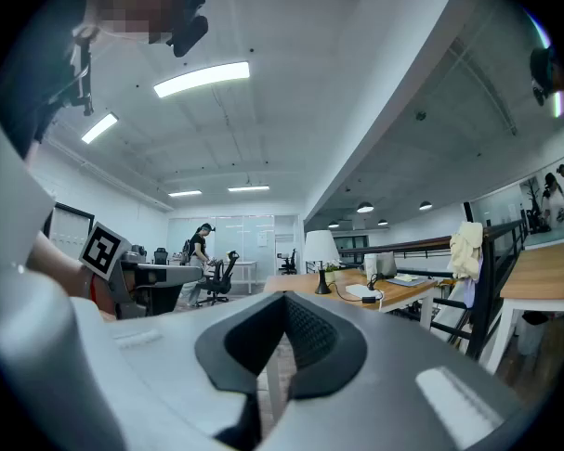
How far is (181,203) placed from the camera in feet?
16.423

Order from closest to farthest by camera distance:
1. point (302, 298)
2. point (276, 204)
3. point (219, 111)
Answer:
point (302, 298) < point (219, 111) < point (276, 204)

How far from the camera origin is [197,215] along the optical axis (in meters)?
4.877

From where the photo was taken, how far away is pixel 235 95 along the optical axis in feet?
6.347

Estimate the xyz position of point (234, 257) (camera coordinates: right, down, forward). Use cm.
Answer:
(-90.5, 61.4, 259.2)

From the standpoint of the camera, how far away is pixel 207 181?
4.464 meters

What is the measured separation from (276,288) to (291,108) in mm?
3037

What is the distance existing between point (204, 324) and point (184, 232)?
19.553ft

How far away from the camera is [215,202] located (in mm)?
4994

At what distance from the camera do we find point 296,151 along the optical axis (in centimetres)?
348.7

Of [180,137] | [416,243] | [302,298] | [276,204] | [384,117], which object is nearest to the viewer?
[302,298]

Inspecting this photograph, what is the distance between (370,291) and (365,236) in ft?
21.330

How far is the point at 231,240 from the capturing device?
463.2 cm

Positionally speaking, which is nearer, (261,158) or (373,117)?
(373,117)

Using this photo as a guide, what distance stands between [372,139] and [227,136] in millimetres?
3104

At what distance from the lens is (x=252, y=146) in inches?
129.80

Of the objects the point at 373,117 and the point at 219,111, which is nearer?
the point at 373,117

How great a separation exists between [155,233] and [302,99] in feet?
20.044

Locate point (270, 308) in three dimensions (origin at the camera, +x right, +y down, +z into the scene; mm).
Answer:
(-8, 59, 92)

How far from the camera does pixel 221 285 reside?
2.174 meters

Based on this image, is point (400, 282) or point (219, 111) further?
point (219, 111)

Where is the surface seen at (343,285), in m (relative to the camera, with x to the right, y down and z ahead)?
(0.403, 0.399, 0.847)

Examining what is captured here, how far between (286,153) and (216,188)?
3.008 m
